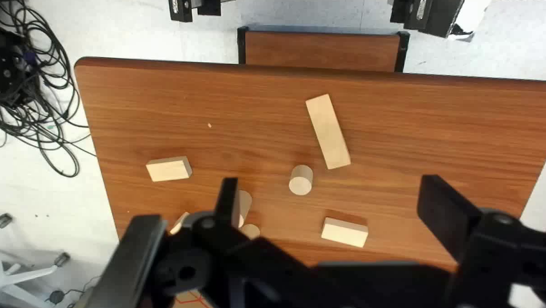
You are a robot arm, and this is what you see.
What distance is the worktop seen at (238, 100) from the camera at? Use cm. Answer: About 42.4 cm.
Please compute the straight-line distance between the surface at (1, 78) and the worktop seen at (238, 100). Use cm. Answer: roughly 134.9 cm
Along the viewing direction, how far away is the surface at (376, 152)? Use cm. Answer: It's 42.1 cm away.
